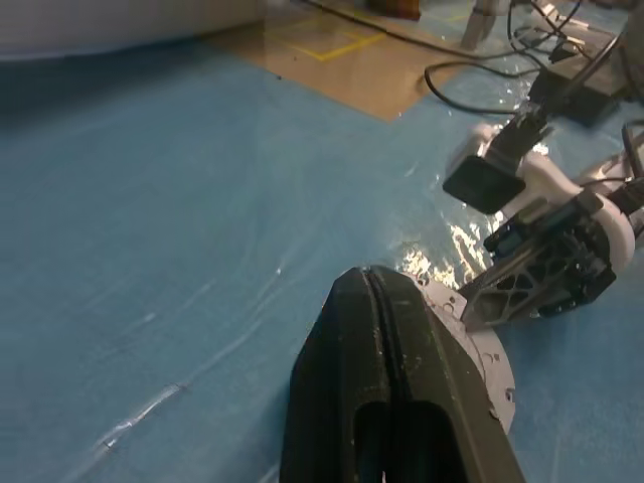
The housing at column 486, row 353 sits 18.4 cm from the camera.
The distance from the camera to the surface at column 320, row 242 comes out to 28.2 cm.
Seen from the camera, the surface at column 313, row 129 lies at a depth of 40.4 cm.
In camera coordinates, the surface at column 117, row 293 has a depth of 22.4 cm.
